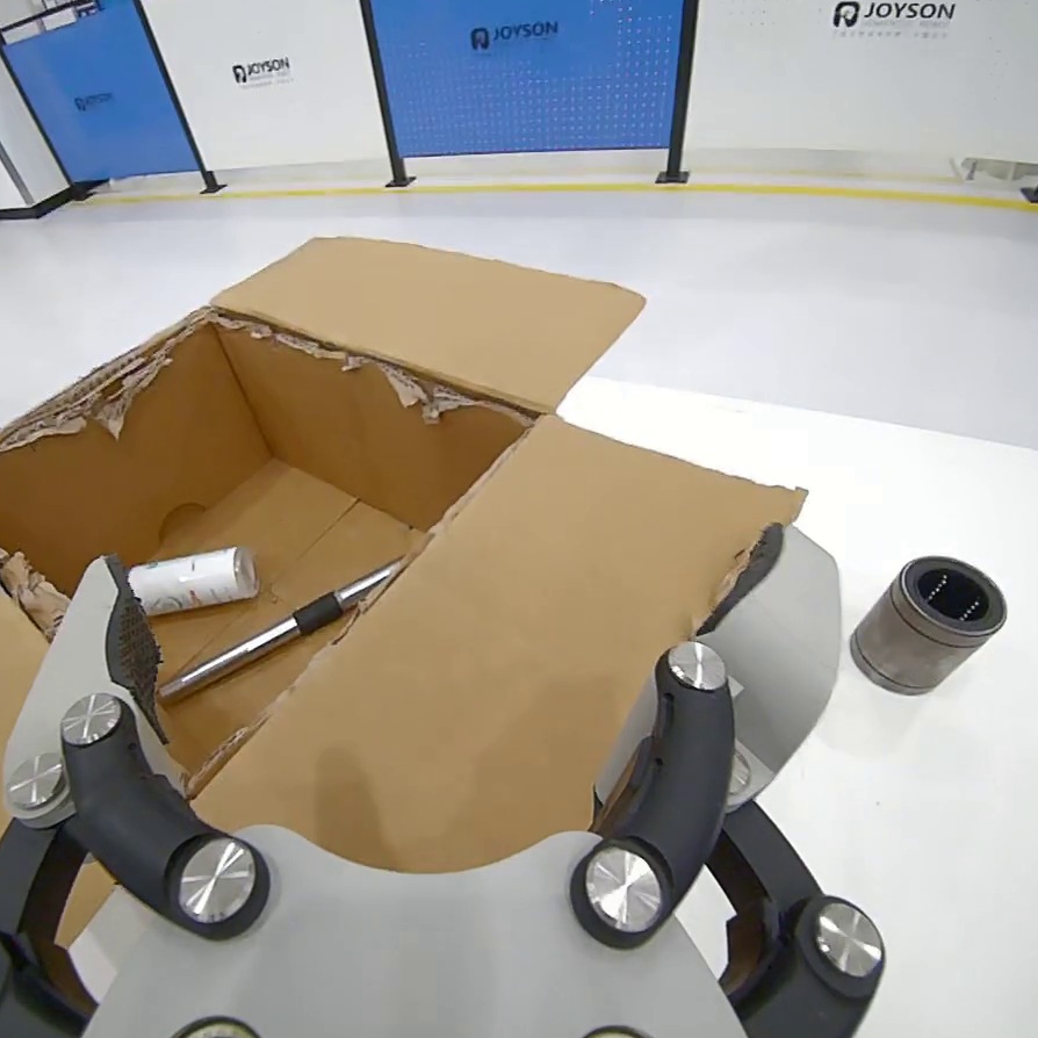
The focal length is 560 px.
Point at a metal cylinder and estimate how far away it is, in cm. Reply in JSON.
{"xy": [941, 610], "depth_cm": 29.5}
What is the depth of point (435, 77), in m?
2.492
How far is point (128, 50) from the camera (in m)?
2.962
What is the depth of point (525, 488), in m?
0.257
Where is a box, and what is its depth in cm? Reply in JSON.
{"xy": [358, 405], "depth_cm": 39.5}
